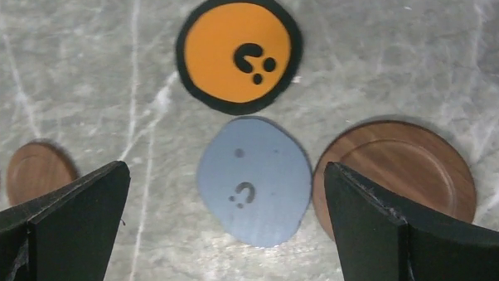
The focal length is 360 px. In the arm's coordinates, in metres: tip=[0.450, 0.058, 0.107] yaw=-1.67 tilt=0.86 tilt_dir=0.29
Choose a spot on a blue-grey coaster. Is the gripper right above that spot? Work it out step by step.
Blue-grey coaster: pixel (254, 174)
Spot straight below the gripper: (290, 139)
Gap right in the image ≈ -0.026 m
Gap up in the image ≈ -0.026 m
Image right, in the arm's axes = (cos(yaw), sin(yaw)) = (cos(-1.67), sin(-1.67)) = (-0.099, -0.995)
Image up, in the arm's axes = (-sin(yaw), cos(yaw)) = (0.995, -0.099)
Move = gap right × image right + gap up × image up = -0.026 × (-0.099, -0.995) + (-0.026) × (0.995, -0.099) = (-0.023, 0.028) m
New position = tip + move = (0.450, 0.058) + (-0.023, 0.028) = (0.427, 0.086) m
Length of the move = √((-0.023)² + 0.028²) = 0.036 m
Lined up (within 0.02 m)? 0.036 ≥ 0.02, so no
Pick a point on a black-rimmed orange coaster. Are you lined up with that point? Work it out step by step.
Black-rimmed orange coaster: pixel (239, 40)
Spot straight below the gripper: (290, 139)
Gap right in the image ≈ -0.035 m
Gap up in the image ≈ 0.065 m
Image right, in the arm's axes = (cos(yaw), sin(yaw)) = (cos(-1.67), sin(-1.67)) = (-0.099, -0.995)
Image up, in the arm's axes = (-sin(yaw), cos(yaw)) = (0.995, -0.099)
Move = gap right × image right + gap up × image up = -0.035 × (-0.099, -0.995) + 0.065 × (0.995, -0.099) = (0.068, 0.028) m
New position = tip + move = (0.450, 0.058) + (0.068, 0.028) = (0.518, 0.086) m
Length of the move = √(0.068² + 0.028²) = 0.074 m
Lined up (within 0.02 m)? 0.074 ≥ 0.02, so no
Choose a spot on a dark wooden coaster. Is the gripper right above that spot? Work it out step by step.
Dark wooden coaster: pixel (41, 168)
Spot straight below the gripper: (290, 139)
Gap right in the image ≈ -0.227 m
Gap up in the image ≈ -0.038 m
Image right, in the arm's axes = (cos(yaw), sin(yaw)) = (cos(-1.67), sin(-1.67)) = (-0.099, -0.995)
Image up, in the arm's axes = (-sin(yaw), cos(yaw)) = (0.995, -0.099)
Move = gap right × image right + gap up × image up = -0.227 × (-0.099, -0.995) + (-0.038) × (0.995, -0.099) = (-0.015, 0.230) m
New position = tip + move = (0.450, 0.058) + (-0.015, 0.230) = (0.435, 0.288) m
Length of the move = √((-0.015)² + 0.230²) = 0.230 m
Lined up (within 0.02 m)? 0.230 ≥ 0.02, so no
